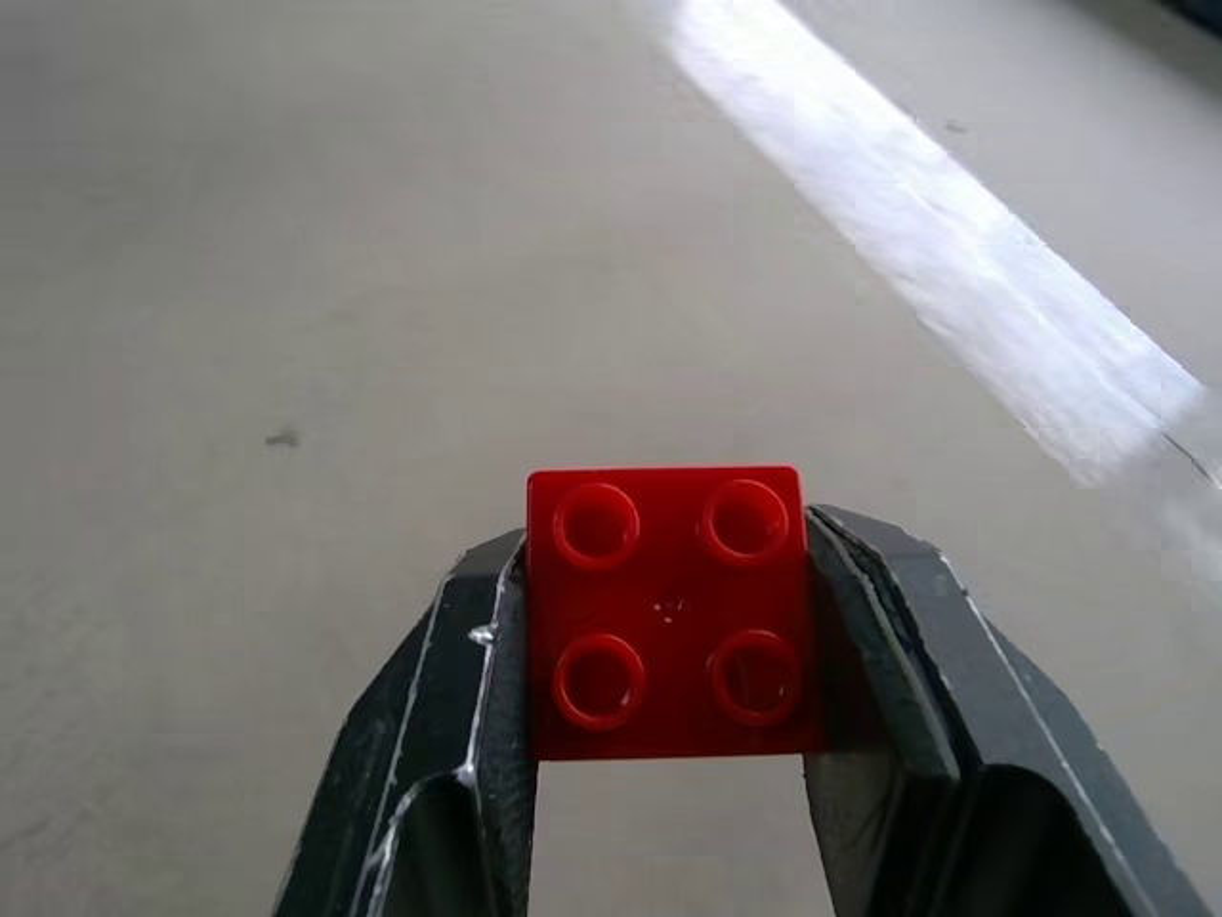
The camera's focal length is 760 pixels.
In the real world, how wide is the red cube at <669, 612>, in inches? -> Around 1.2 inches across.
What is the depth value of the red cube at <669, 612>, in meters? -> Roughly 0.081 meters from the viewpoint.
